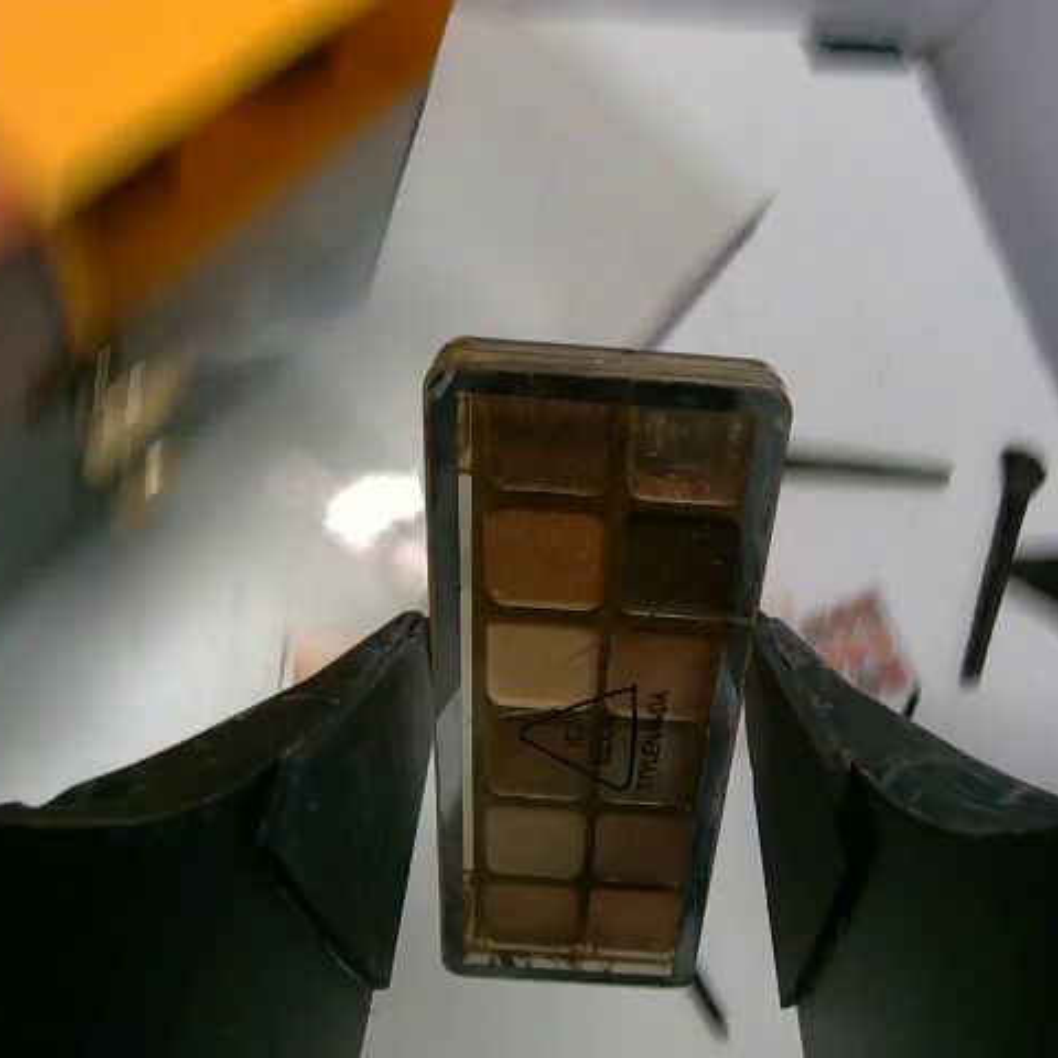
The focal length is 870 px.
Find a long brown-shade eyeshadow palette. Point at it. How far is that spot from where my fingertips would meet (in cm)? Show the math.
Where the fingertips would meet: pixel (591, 634), depth: about 14.9 cm
Long brown-shade eyeshadow palette: pixel (609, 532), depth: about 12.5 cm
Ahead = object depth - fingertip depth = 12.5 - 14.9 = -2.4 cm
Right of the fingertips: about 0.3 cm
Down from the fingertips: about -1.7 cm
Distance = sqrt(ahead^2 + right^2 + down^2) = sqrt((-2.4)^2 + 0.3^2 + (-1.7)^2) = 3.0 cm
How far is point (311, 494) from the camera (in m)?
0.437
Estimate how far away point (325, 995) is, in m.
0.092
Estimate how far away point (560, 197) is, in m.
0.548
